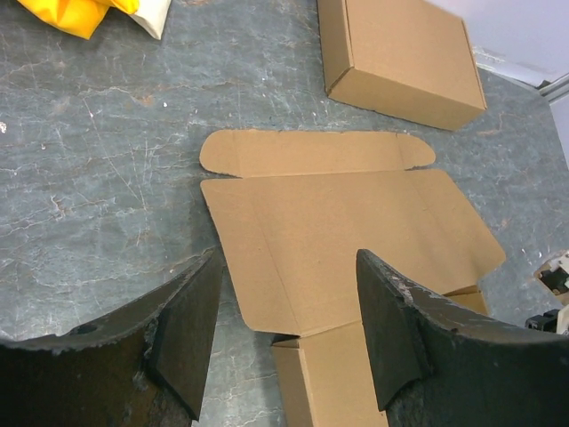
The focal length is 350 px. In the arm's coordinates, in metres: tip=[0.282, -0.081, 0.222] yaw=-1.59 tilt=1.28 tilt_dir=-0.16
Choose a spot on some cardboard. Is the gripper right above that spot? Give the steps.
Cardboard: pixel (397, 58)
Going straight down, the gripper lands at: (190, 307)
Error right in the picture ≈ 0.232 m
Error up in the picture ≈ 0.333 m
Picture right, in the arm's axes = (cos(yaw), sin(yaw)) = (cos(-1.59), sin(-1.59)) = (-0.019, -1.000)
Picture up, in the arm's axes = (-sin(yaw), cos(yaw)) = (1.000, -0.019)
Move = error right × picture right + error up × picture up = 0.232 × (-0.019, -1.000) + 0.333 × (1.000, -0.019) = (0.329, -0.238) m
New position = tip + move = (0.282, -0.081) + (0.329, -0.238) = (0.611, -0.319) m
Distance to move = √(0.329² + (-0.238)²) = 0.406 m
Lined up (within 0.02 m)? 0.406 ≥ 0.02, so no
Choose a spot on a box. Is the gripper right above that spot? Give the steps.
Box: pixel (313, 197)
Going straight down, the gripper lands at: (190, 307)
Error right in the picture ≈ 0.121 m
Error up in the picture ≈ 0.123 m
Picture right, in the arm's axes = (cos(yaw), sin(yaw)) = (cos(-1.59), sin(-1.59)) = (-0.019, -1.000)
Picture up, in the arm's axes = (-sin(yaw), cos(yaw)) = (1.000, -0.019)
Move = error right × picture right + error up × picture up = 0.121 × (-0.019, -1.000) + 0.123 × (1.000, -0.019) = (0.121, -0.123) m
New position = tip + move = (0.282, -0.081) + (0.121, -0.123) = (0.403, -0.204) m
Distance to move = √(0.121² + (-0.123)²) = 0.173 m
Lined up (within 0.02 m)? 0.173 ≥ 0.02, so no
